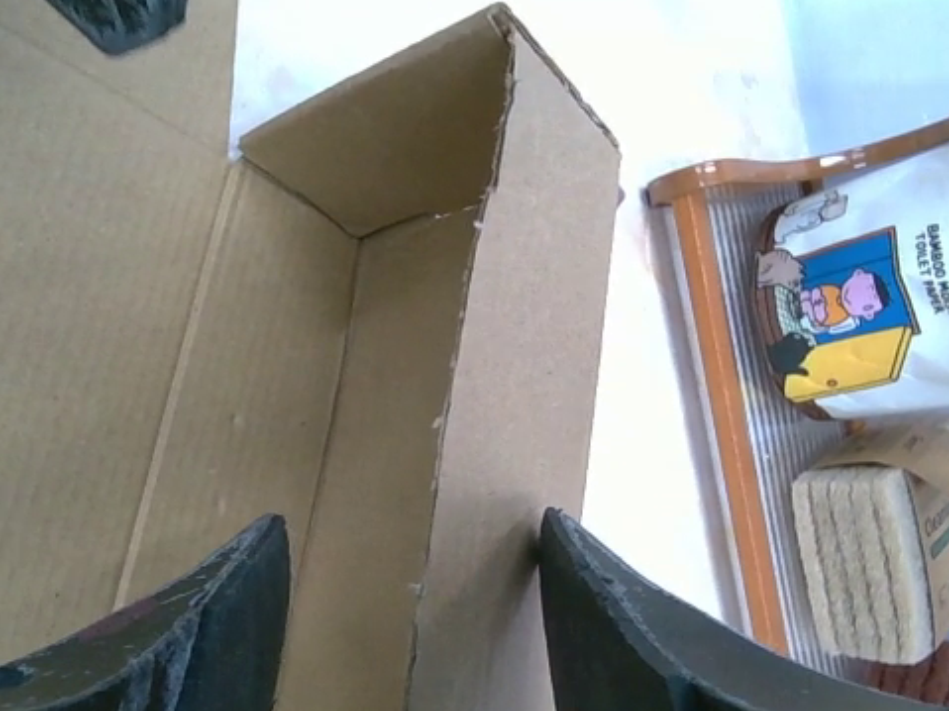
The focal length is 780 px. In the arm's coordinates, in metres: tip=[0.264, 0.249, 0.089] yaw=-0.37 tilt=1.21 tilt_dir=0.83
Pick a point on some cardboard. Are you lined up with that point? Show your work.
Cardboard: at (948, 470)
Where the gripper would land, going straight down: (416, 533)
Gap right in the image ≈ 0.367 m
Gap up in the image ≈ 0.048 m
Image right, in the arm's axes = (cos(yaw), sin(yaw)) = (cos(-0.37), sin(-0.37)) = (0.932, -0.362)
Image up, in the arm's axes = (-sin(yaw), cos(yaw)) = (0.362, 0.932)
Move = gap right × image right + gap up × image up = 0.367 × (0.932, -0.362) + 0.048 × (0.362, 0.932) = (0.359, -0.088) m
Target = tip + move = (0.264, 0.249) + (0.359, -0.088) = (0.623, 0.161) m
Distance to move = √(0.359² + (-0.088)²) = 0.370 m
Lined up (within 0.02 m)? 0.370 ≥ 0.02, so no
